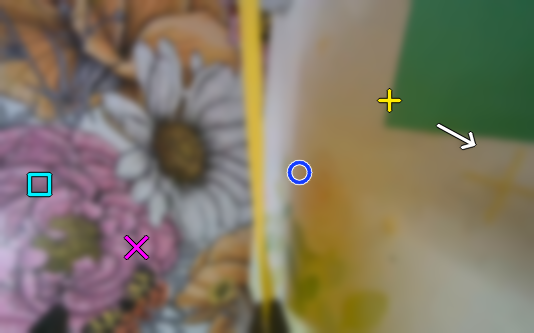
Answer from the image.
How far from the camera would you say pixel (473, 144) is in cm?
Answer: 11 cm
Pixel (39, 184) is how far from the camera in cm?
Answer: 34 cm
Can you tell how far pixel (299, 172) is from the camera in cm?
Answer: 26 cm
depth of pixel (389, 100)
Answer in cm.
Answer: 16 cm
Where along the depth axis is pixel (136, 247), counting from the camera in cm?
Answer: 41 cm
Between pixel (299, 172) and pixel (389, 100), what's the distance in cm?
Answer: 12 cm
